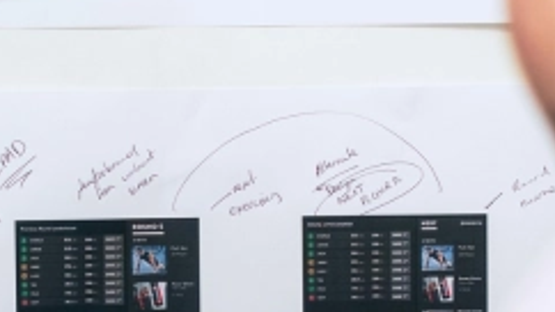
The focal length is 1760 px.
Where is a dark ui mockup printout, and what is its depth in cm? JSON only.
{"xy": [393, 283], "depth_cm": 126.5}
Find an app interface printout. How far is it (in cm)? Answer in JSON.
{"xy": [108, 287], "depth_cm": 125.7}
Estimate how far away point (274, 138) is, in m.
1.255
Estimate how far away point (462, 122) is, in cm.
126.1
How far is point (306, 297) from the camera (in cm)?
125.7
